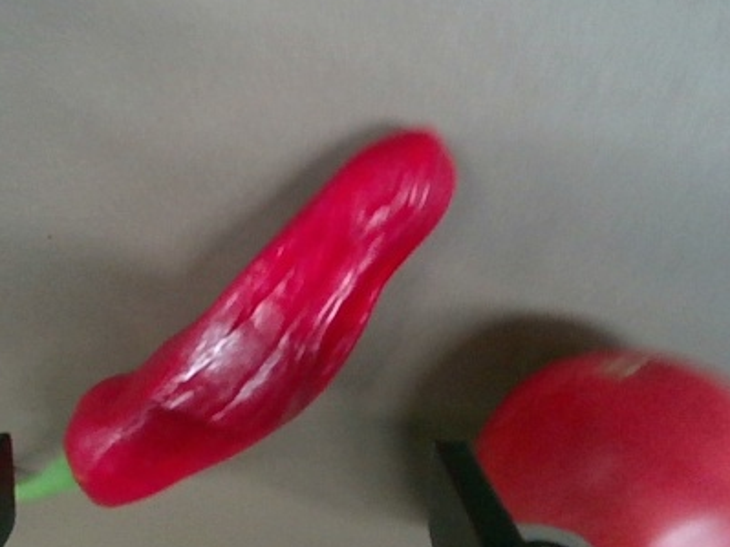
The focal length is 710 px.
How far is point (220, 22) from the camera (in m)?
0.19
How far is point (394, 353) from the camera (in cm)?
21.3
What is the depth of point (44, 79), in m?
0.19
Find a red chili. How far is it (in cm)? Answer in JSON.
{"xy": [273, 315], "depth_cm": 18.2}
